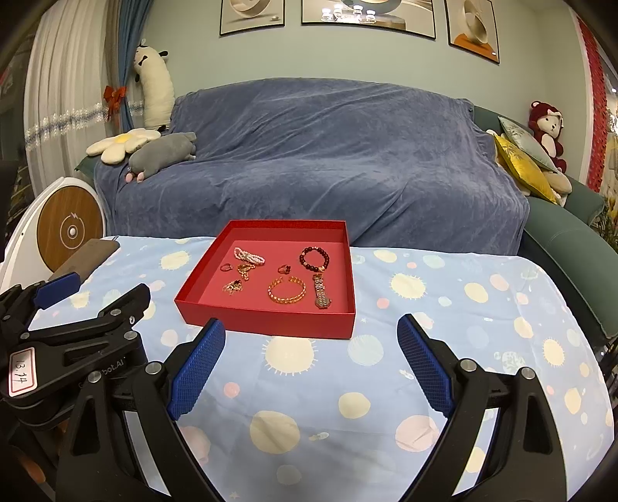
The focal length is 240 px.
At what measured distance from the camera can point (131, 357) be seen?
3.04 inches

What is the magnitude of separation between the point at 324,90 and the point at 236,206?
0.897 meters

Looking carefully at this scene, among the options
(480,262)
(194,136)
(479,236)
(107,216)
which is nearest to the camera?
(480,262)

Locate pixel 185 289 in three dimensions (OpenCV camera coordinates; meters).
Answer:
(-0.180, 0.057, 0.310)

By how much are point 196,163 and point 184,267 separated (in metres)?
0.921

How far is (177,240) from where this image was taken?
19.32 inches

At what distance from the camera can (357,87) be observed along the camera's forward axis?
1.179 metres

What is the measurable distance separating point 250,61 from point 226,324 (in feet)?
5.623

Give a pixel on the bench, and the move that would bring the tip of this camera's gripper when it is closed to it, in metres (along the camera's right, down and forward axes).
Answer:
(463, 347), offset (0.215, 0.100, 0.133)

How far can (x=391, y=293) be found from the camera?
1.197ft

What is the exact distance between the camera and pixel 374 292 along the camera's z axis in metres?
0.368

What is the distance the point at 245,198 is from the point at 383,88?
1103 mm

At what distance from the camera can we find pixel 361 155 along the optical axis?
109.3cm

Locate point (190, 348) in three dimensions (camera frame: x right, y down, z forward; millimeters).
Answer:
(-45, 37, 76)

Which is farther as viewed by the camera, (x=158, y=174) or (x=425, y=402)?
(x=158, y=174)

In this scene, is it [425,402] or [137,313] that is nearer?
[137,313]

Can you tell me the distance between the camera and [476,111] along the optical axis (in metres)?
1.126

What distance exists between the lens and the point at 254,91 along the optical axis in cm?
122.9
